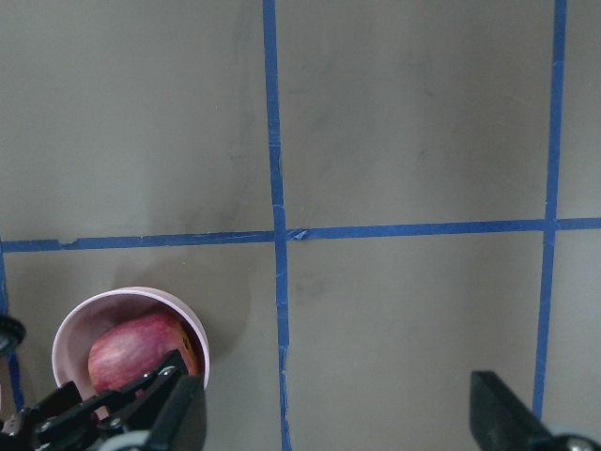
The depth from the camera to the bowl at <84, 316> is 33.9 centimeters.
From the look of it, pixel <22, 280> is 37.2 centimeters from the camera.
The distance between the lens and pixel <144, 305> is 36.6 centimeters.
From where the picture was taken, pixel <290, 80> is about 34.9 centimeters away.
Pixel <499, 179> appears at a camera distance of 36.6 centimeters.
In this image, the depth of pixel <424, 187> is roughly 36.6 centimeters.
